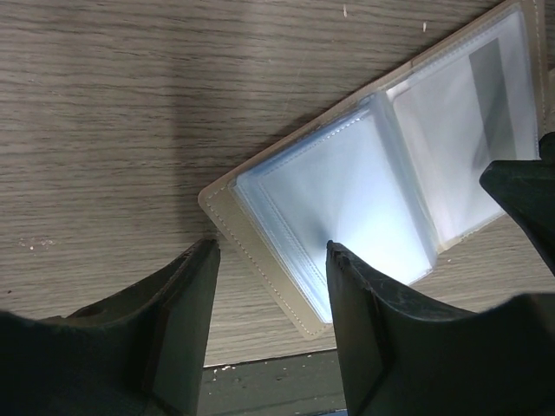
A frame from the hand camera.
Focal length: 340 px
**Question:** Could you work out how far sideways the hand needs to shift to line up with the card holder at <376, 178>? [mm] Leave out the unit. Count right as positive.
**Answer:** 46

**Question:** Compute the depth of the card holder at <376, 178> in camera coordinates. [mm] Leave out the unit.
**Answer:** 146

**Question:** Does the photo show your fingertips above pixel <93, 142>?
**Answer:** no

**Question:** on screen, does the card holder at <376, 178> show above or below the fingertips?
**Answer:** above

